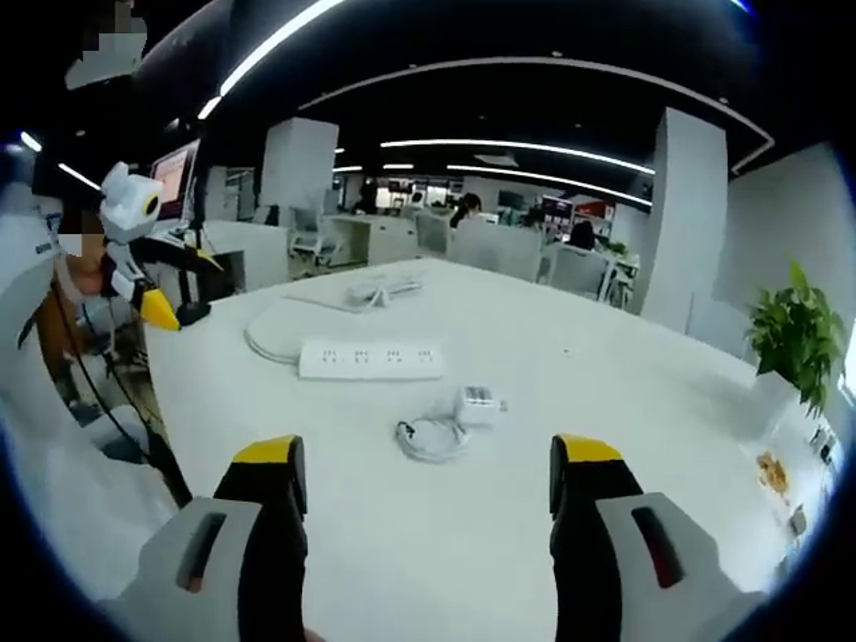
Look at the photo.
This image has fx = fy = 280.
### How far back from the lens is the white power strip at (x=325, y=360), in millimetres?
Maybe 369 millimetres.

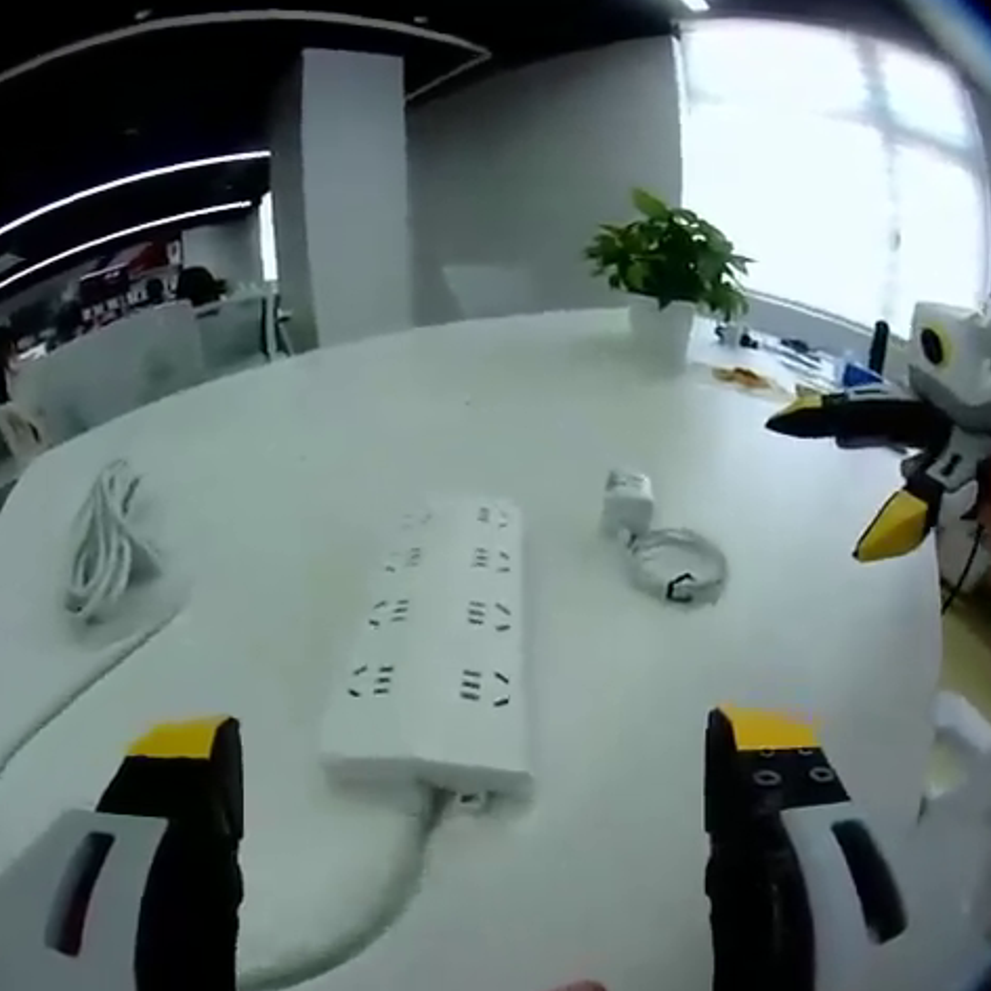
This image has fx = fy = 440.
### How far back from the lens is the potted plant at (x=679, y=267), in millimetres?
Maybe 700 millimetres.

